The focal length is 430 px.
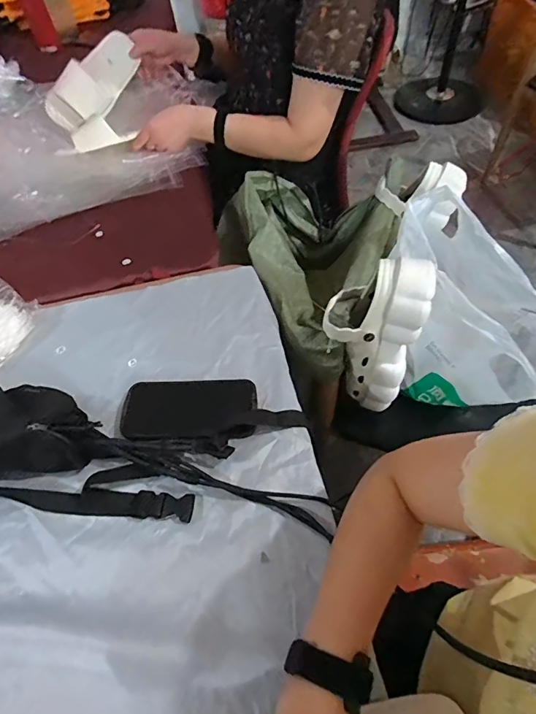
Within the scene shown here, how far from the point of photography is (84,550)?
0.459 m

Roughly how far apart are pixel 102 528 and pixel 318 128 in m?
0.767

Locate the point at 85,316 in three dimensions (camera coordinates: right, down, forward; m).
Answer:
(-0.276, -0.061, 0.656)

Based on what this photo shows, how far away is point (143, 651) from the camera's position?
0.399m

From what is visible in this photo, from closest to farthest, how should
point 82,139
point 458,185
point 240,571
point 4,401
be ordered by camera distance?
point 240,571, point 4,401, point 458,185, point 82,139

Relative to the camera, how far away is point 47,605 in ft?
1.407

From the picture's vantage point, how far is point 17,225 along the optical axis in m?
0.772

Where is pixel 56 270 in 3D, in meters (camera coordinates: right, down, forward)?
(-0.360, -0.147, 0.738)

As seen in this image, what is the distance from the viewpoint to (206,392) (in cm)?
55.7

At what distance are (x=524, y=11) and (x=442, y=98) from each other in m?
0.431

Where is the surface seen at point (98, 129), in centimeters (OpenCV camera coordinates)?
(-33.0, -44.2, 84.2)

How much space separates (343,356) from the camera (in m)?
0.660

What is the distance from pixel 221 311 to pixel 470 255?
0.416 meters

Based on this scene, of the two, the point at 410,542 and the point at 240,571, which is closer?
the point at 410,542

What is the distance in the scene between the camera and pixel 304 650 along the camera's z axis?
0.316 metres

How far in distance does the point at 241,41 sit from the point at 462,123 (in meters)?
1.761

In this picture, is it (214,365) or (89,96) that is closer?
(214,365)

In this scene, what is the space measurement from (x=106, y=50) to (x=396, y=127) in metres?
1.831

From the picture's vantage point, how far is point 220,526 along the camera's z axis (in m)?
0.463

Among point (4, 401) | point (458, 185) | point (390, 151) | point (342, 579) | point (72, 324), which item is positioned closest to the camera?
point (342, 579)

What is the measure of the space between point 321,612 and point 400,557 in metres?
0.075

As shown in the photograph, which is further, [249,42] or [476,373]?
[249,42]

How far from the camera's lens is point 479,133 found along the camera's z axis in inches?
81.61
